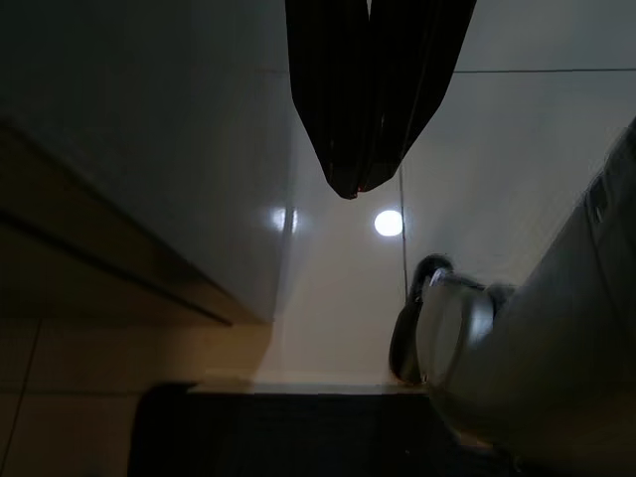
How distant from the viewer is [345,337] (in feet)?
1.976

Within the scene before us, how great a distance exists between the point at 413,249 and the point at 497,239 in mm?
132

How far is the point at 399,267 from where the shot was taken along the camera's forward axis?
61.0cm

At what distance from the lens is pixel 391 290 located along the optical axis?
604 millimetres

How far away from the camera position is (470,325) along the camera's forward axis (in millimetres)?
238

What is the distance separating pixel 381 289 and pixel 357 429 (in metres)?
0.208

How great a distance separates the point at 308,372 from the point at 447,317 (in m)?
0.370

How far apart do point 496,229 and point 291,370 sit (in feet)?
1.274

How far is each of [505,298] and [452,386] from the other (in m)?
0.064

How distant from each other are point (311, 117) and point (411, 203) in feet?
1.865

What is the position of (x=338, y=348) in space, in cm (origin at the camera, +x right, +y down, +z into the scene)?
(3.1, 15.7, 60.2)

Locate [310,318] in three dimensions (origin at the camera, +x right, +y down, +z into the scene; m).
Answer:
(-0.012, 0.113, 0.608)

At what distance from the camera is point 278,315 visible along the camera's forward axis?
0.611 meters

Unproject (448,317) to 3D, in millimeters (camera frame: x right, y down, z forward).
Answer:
(91, 51, 276)

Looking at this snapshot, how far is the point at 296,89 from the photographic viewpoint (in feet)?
0.254

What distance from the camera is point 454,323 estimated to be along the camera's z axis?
0.261 metres

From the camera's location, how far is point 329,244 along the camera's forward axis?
2.017ft

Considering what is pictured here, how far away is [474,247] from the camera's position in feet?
2.016
